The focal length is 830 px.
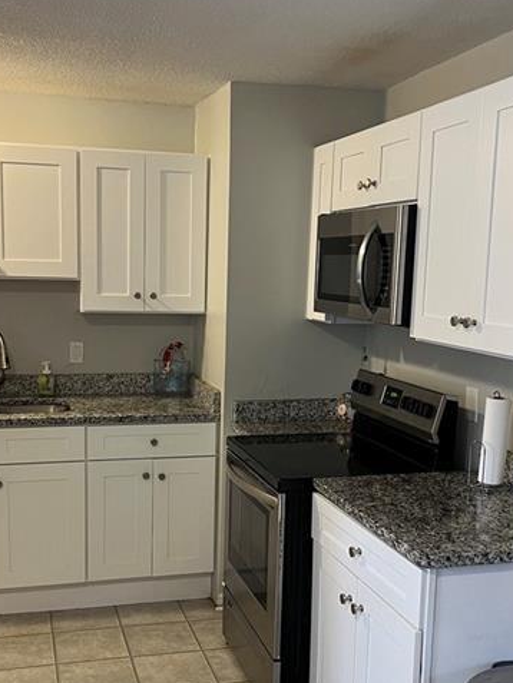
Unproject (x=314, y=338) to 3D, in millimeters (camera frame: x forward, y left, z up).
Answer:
(3870, -268, 11)

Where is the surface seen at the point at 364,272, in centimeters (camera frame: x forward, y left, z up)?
(301, -39, 24)

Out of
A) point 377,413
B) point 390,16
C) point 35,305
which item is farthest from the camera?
point 35,305

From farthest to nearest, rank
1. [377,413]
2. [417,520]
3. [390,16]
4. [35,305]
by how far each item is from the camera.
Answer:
[35,305] > [377,413] > [390,16] > [417,520]

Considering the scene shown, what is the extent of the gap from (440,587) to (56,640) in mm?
2029

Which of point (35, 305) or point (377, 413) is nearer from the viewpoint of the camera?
point (377, 413)

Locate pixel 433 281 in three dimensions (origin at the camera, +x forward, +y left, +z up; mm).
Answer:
(2682, -563, 189)

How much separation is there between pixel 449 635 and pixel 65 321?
2.69 m

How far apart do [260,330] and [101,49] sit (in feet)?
4.44

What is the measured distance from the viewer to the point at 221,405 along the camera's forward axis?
12.4ft

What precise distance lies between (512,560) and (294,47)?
1.98 meters

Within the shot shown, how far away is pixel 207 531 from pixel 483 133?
227 cm

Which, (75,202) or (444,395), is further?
(75,202)

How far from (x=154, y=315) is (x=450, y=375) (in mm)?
1686

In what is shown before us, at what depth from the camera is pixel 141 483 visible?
3.77 m

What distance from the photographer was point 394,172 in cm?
295

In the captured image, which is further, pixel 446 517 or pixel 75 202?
pixel 75 202

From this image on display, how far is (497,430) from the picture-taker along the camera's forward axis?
2639 millimetres

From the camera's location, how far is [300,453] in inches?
123

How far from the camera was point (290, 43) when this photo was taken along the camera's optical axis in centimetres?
305

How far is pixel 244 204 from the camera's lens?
147 inches

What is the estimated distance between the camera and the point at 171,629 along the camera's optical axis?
3.60m

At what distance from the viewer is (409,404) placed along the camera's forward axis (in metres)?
3.21
